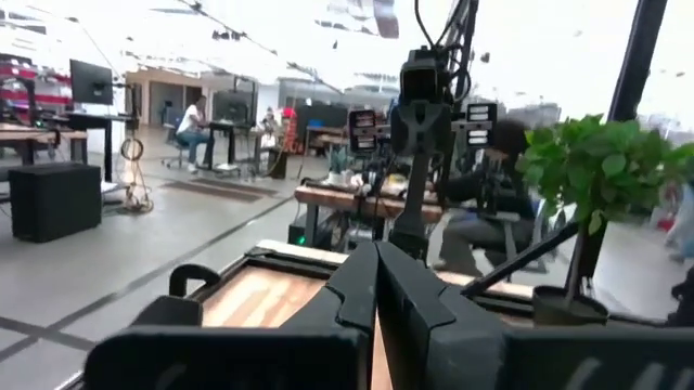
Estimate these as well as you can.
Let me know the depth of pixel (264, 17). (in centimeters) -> around 551.0 cm
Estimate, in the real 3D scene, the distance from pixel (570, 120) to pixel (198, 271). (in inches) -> around 29.5 in
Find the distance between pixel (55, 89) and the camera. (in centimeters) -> around 428.6 cm
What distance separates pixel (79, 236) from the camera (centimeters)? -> around 317.9 cm
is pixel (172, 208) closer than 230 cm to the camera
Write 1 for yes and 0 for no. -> 0
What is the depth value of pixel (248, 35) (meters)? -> around 5.642 m
